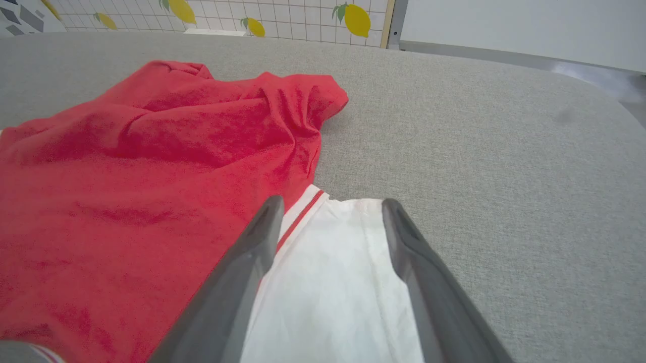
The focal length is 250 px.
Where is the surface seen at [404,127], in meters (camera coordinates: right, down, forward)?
(0.079, -0.051, 0.239)

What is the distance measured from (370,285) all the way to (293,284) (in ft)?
0.160

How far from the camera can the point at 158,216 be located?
0.176 meters

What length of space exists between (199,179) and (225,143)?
0.035 metres

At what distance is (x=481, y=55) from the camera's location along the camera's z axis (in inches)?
37.28

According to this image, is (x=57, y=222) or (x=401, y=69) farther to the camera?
(x=401, y=69)

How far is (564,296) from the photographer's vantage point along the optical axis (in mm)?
156

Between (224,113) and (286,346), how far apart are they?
0.165 meters

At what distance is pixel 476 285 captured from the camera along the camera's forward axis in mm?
158

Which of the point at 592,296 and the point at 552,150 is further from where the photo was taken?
the point at 552,150

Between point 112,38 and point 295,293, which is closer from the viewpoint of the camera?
point 295,293

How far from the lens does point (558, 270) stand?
0.166 metres

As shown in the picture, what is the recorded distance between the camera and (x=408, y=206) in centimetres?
18.8

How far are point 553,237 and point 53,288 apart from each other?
343mm

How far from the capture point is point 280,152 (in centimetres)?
20.3

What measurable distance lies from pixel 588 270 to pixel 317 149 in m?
0.216

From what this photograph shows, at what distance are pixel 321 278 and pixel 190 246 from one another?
0.298 ft

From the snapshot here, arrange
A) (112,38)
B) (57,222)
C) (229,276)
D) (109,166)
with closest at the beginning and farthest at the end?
(229,276) < (57,222) < (109,166) < (112,38)

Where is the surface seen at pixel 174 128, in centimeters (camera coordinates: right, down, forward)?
(-11.3, -4.0, 18.8)

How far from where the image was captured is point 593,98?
0.304 m

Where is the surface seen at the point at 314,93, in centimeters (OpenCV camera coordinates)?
(-0.7, -7.1, 20.2)

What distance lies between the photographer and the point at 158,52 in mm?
330

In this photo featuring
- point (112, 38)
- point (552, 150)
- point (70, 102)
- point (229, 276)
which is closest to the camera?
point (229, 276)
